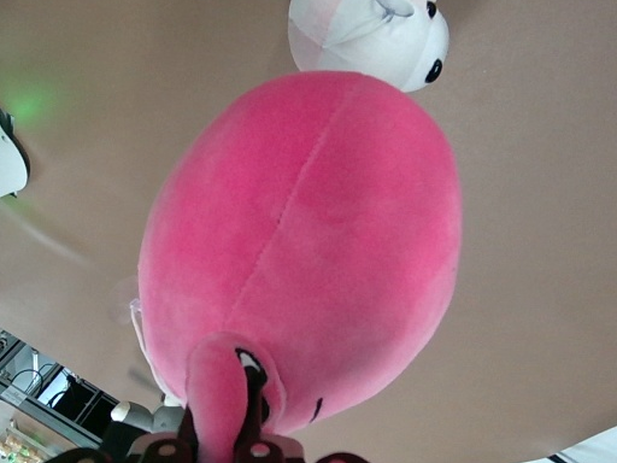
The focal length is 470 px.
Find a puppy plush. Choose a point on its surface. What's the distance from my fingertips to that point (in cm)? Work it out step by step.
Where the fingertips would meet: at (224, 436), depth ~ 16.4 cm
Puppy plush: at (371, 19), depth ~ 28.3 cm
Ahead = object depth - fingertip depth = 28.3 - 16.4 = 11.9 cm
Right of the fingertips ~ 8.2 cm
Down from the fingertips ~ -20.8 cm
Distance = sqrt(ahead**2 + right**2 + down**2) = sqrt(11.9**2 + 8.2**2 + (-20.8)**2) = 25.3 cm
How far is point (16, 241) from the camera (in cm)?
99.7
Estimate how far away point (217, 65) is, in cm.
53.4
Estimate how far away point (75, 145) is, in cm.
72.2
